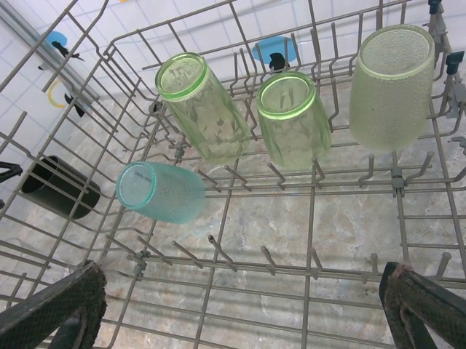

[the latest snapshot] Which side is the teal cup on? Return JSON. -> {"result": "left"}
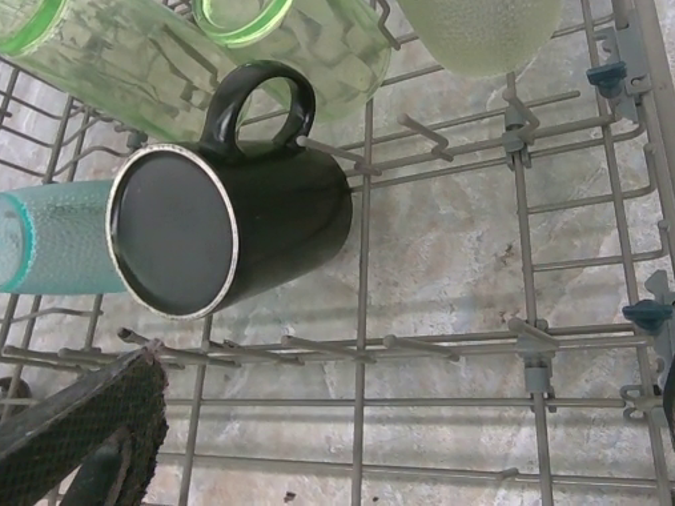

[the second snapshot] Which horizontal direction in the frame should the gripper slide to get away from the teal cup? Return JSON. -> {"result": "right"}
